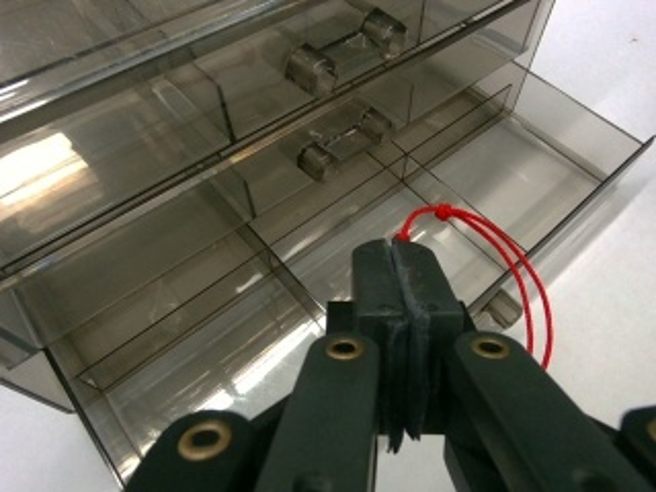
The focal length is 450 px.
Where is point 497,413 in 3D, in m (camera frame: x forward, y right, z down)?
(0.055, 0.021, 0.021)

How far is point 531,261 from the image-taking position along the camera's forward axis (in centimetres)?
18.2

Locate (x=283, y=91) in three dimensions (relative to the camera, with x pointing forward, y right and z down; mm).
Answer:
(121, -12, -42)

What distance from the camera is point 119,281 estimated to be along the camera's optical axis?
0.424 ft

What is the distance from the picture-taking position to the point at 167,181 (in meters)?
0.116

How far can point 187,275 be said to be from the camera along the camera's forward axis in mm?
179

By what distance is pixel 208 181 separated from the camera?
125mm

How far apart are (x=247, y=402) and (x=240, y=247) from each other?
62mm

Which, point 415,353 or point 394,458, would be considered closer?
point 415,353

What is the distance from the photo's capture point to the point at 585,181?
205 millimetres

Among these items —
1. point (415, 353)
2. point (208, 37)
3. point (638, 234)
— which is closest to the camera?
point (415, 353)

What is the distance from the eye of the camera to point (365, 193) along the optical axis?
0.650 feet

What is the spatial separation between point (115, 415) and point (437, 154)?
0.172 meters

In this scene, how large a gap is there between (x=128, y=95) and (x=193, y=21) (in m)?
0.022

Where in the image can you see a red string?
[521,281]

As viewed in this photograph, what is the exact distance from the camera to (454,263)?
182mm

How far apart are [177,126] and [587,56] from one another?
0.867 ft

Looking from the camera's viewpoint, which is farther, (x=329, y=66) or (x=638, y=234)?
(x=638, y=234)
